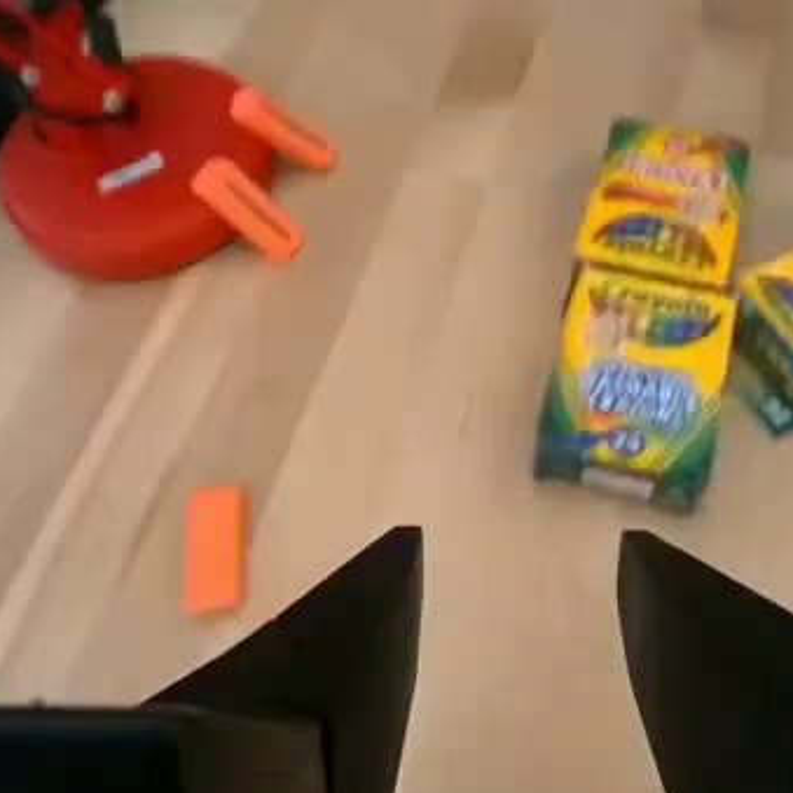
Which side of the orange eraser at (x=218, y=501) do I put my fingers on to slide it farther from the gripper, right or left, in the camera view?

right

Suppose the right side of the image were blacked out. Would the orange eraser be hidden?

no

